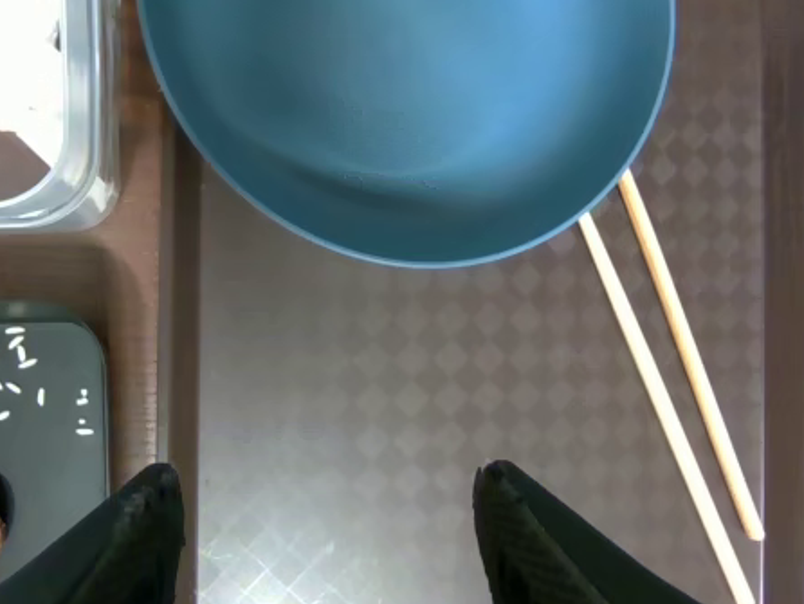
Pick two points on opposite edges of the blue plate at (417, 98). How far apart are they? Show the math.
Actual size ≈ 18.1 cm
Edges: (175, 113), (657, 113)
Apparent size = 657 - 175 = 482 px
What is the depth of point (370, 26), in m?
0.255
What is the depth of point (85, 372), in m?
0.233
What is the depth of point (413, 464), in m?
0.255
